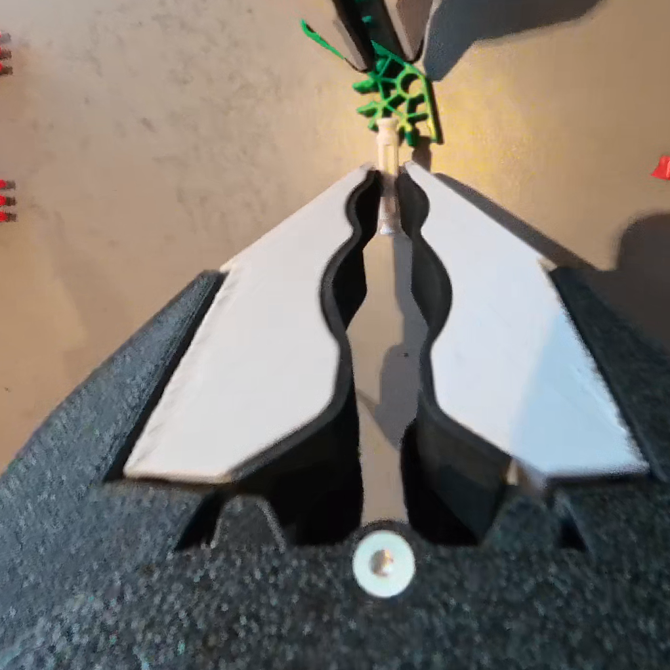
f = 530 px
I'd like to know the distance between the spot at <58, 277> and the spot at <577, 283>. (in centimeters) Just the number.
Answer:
20.3
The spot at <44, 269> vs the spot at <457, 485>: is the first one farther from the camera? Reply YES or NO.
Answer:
YES
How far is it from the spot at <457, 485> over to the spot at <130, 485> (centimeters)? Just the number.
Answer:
4.2
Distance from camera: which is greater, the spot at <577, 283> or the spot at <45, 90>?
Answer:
spot at <45, 90>
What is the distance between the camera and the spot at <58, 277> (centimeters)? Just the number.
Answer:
22.3
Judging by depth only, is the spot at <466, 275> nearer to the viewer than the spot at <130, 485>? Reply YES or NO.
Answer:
NO
